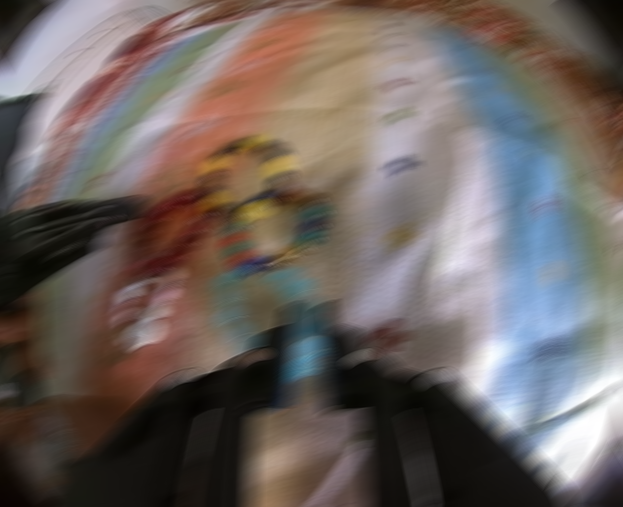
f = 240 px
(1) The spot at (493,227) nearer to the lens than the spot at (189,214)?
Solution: Yes
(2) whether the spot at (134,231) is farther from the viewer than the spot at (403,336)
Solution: Yes
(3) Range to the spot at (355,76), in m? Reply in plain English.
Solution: The depth at the spot at (355,76) is 0.194 m.
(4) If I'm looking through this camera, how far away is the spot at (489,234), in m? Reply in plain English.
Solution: The spot at (489,234) appears at a camera distance of 0.127 m.
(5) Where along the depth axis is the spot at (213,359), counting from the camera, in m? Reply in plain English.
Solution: The range from the camera to the spot at (213,359) is 0.125 m.
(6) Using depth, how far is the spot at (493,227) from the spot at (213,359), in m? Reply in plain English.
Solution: The distance from the spot at (493,227) to the spot at (213,359) is 0.200 m.
